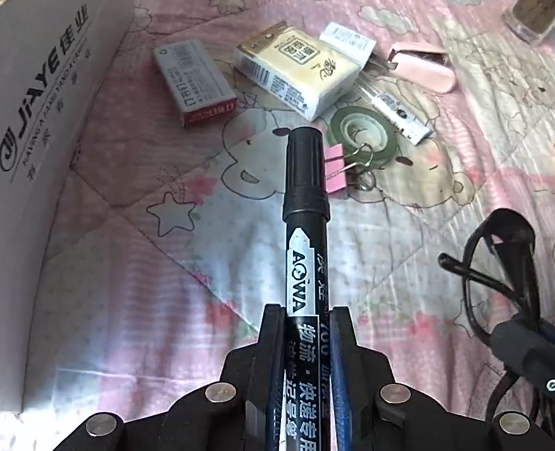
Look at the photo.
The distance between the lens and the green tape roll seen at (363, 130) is 25.5 cm.
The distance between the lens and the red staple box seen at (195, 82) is 23.2 cm.
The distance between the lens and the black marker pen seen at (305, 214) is 12.5 cm.
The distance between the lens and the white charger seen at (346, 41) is 27.5 cm.
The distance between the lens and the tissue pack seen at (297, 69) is 24.1 cm.
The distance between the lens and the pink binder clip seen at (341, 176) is 23.1 cm.
